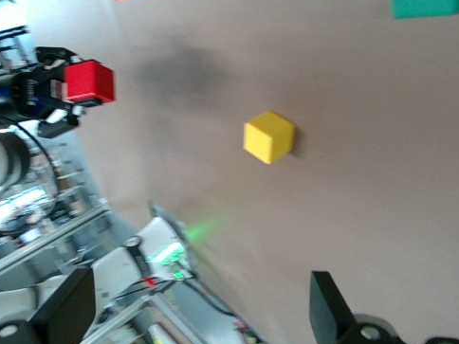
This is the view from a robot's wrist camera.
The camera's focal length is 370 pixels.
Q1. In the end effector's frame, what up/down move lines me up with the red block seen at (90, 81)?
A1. Move the gripper 10.7 centimeters up.

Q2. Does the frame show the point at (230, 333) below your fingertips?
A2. Yes.

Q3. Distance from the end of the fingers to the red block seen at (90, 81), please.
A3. My estimate: 40.5 centimeters.

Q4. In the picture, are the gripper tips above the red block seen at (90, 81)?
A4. No.

